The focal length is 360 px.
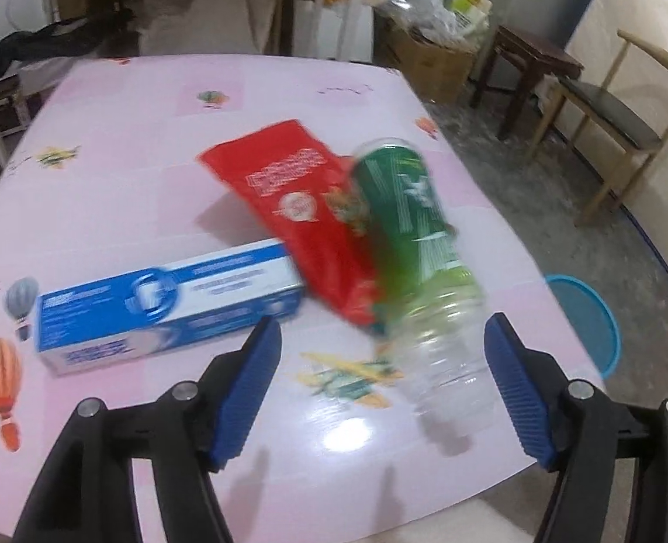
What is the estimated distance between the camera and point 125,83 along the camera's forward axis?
43.5 cm

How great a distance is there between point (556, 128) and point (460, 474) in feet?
6.00

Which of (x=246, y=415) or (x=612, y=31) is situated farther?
(x=612, y=31)

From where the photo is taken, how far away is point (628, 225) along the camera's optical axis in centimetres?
113.2

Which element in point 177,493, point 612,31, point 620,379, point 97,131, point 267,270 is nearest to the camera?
point 177,493

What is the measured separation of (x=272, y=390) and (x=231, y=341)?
0.04 meters

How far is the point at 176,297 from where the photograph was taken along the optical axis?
22.0 cm

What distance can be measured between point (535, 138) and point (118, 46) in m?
1.49

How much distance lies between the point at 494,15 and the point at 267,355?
189.1cm

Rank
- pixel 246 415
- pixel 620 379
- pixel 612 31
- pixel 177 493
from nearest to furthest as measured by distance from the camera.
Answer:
pixel 177 493 < pixel 246 415 < pixel 620 379 < pixel 612 31

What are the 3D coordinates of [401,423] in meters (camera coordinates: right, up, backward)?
(0.042, -0.102, -0.222)

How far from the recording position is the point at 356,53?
143.1 centimetres

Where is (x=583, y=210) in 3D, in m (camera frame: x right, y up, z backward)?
(0.965, 0.217, -1.139)

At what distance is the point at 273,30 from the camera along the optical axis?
114.2cm

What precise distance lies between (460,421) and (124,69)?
0.67 meters

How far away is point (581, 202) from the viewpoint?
1.17 m

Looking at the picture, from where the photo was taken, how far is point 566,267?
3.134ft

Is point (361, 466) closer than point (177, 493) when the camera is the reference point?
No

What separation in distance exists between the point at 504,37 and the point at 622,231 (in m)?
0.95

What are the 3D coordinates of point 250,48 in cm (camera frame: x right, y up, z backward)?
(-33.4, 79.7, -110.8)

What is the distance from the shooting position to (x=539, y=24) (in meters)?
1.27

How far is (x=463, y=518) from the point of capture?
19.5 cm

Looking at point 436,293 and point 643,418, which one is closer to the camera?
point 643,418
